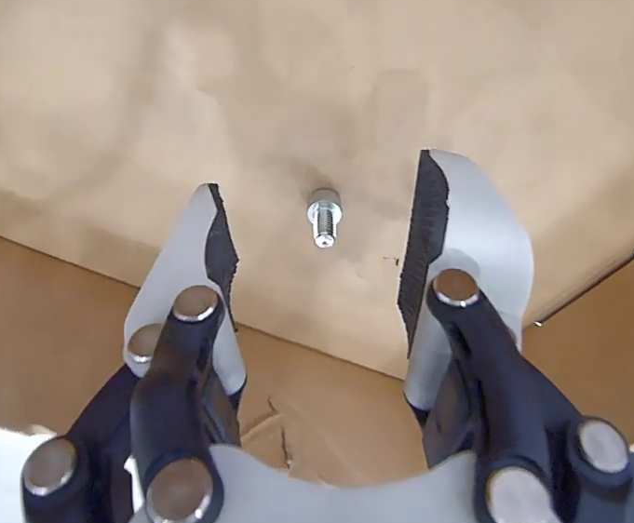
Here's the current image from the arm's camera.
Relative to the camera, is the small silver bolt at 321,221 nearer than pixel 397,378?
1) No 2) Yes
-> 2
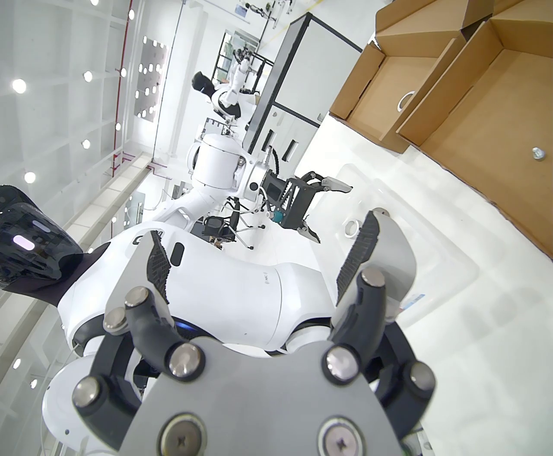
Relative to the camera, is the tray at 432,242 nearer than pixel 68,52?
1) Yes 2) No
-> 1
